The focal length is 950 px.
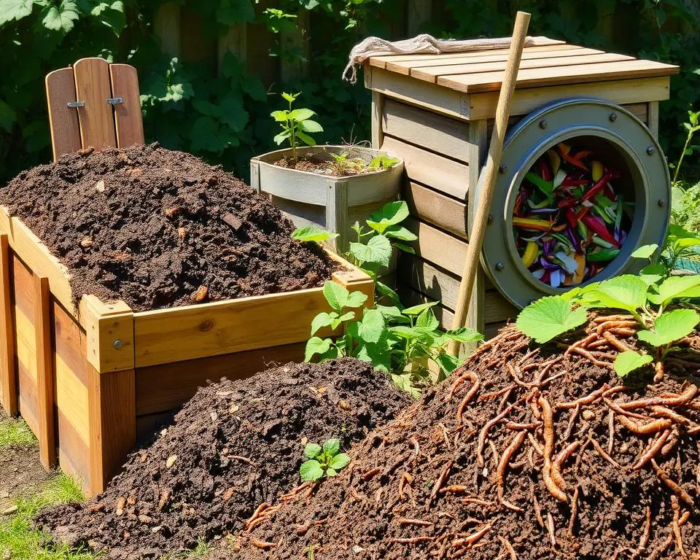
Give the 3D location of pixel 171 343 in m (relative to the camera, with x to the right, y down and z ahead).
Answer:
(-0.57, 0.20, 3.04)

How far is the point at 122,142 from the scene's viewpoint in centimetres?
429

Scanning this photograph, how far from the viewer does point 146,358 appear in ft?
9.86

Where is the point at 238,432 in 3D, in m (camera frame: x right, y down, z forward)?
(-0.34, 0.47, 2.91)

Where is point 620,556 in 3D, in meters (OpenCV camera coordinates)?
(0.59, 0.60, 2.07)

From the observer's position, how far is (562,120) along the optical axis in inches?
146

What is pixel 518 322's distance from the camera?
94.3 inches

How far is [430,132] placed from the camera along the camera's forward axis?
155 inches

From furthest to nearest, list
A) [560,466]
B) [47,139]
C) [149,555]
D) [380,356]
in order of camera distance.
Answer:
[47,139] > [380,356] > [149,555] > [560,466]

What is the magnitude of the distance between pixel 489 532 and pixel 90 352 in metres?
1.43

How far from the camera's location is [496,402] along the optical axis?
2.38m

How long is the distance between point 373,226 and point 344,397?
3.38 feet

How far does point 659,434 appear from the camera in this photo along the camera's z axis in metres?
2.14

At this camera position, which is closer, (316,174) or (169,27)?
(316,174)

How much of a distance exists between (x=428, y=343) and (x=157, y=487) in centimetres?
119

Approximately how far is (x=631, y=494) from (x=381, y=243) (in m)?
1.78

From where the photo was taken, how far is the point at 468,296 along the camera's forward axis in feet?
12.3

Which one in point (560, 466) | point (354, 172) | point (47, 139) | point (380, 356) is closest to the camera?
point (560, 466)

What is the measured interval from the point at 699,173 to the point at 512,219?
3.63m

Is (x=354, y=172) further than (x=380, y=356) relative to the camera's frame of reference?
Yes

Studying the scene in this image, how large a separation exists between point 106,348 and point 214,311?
1.21ft

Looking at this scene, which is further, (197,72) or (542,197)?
(197,72)

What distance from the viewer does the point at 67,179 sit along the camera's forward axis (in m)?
3.83
